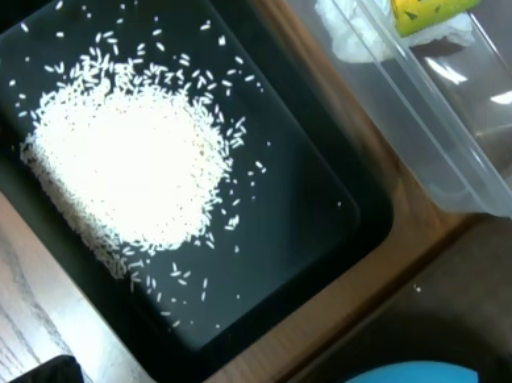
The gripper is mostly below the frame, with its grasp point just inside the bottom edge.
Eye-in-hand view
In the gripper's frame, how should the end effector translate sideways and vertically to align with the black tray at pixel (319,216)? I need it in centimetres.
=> 2.9 centimetres right, 5.8 centimetres down
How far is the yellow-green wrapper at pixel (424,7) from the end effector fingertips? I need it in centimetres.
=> 27.2 centimetres
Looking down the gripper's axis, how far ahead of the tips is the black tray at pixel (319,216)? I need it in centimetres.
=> 21.0 centimetres
